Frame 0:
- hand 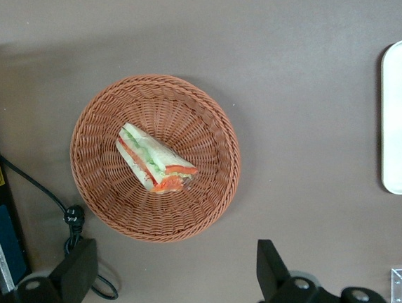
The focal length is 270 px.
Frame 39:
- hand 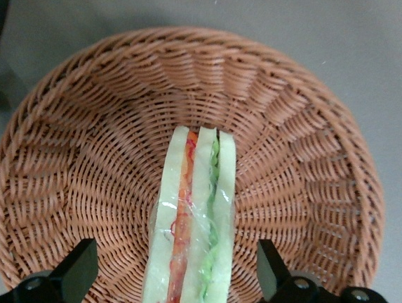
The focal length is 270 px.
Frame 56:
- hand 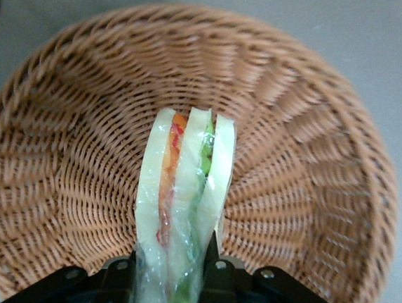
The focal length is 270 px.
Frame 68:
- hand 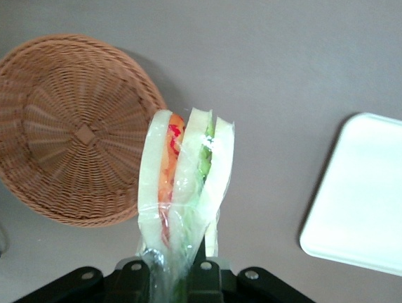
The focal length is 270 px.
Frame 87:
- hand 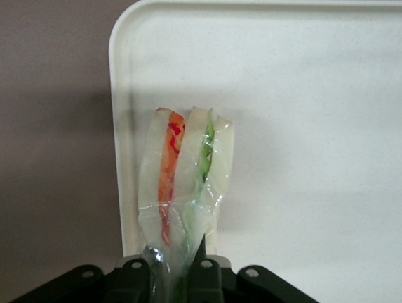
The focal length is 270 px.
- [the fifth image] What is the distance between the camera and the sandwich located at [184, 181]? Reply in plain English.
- The camera sees the sandwich located at [184, 181] at a depth of 133 mm.
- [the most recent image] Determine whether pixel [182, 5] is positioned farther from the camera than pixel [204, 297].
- yep
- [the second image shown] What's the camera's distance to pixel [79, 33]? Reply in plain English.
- The z-distance from the camera to pixel [79, 33] is 232 mm.
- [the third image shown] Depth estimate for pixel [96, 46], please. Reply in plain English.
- The distance between the lens and pixel [96, 46] is 167 mm.
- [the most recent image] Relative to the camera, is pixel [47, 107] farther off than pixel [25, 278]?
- nope
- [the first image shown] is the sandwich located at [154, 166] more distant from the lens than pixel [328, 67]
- nope
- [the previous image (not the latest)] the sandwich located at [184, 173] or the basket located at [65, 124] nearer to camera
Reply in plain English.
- The sandwich located at [184, 173] and the basket located at [65, 124] differ in depth, and the closer of them is the sandwich.
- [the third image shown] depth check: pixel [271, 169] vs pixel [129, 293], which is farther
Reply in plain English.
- Given pixel [271, 169] and pixel [129, 293], the farther one from the lens is pixel [271, 169].
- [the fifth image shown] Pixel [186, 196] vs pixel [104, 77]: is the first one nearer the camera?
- yep
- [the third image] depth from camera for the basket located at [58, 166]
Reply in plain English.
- The estimated depth of the basket located at [58, 166] from the camera is 229 mm.
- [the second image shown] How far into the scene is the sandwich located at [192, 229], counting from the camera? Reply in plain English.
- Along the camera's viewing axis, the sandwich located at [192, 229] is 164 mm out.
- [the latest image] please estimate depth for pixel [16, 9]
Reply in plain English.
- The range from the camera to pixel [16, 9] is 187 mm.
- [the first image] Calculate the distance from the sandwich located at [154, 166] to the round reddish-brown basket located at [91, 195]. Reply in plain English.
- distance from the sandwich located at [154, 166] to the round reddish-brown basket located at [91, 195] is roughly 167 mm
